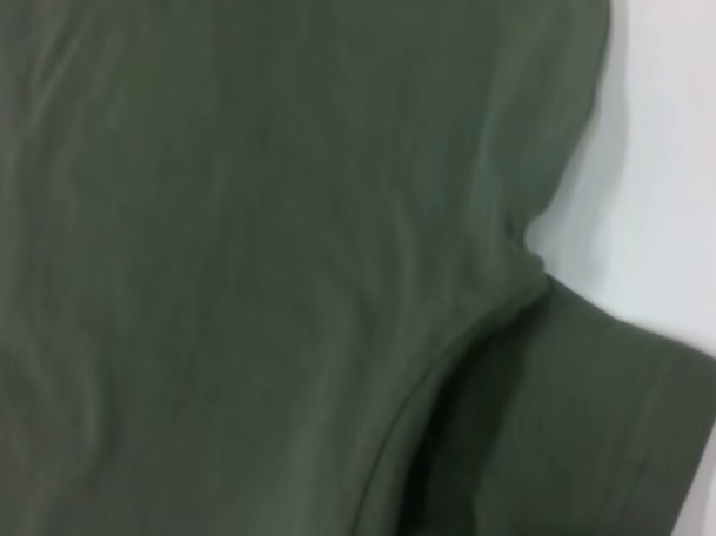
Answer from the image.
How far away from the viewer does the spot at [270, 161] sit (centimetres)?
28.6 cm
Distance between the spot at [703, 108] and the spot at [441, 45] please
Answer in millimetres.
97 mm
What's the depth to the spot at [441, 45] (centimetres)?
27.7 cm
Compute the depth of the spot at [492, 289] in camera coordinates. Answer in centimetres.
22.7 cm
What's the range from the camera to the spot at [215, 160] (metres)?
0.296 m
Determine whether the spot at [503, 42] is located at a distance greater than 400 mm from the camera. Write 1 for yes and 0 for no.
0
